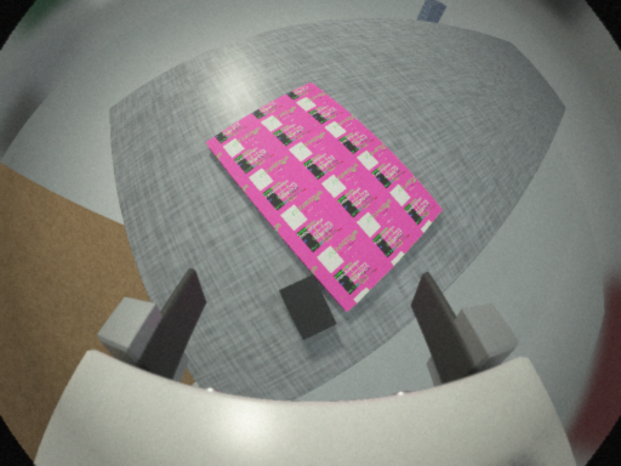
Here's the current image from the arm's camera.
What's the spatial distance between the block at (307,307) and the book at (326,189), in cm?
Close to 12 cm.
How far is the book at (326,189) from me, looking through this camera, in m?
Depth: 0.23 m.
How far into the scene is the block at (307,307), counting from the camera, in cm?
Roughly 20 cm.
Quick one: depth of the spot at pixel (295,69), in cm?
That's 29 cm.
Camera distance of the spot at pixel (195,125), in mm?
Maybe 250 mm.
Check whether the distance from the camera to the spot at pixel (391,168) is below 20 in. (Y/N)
Y
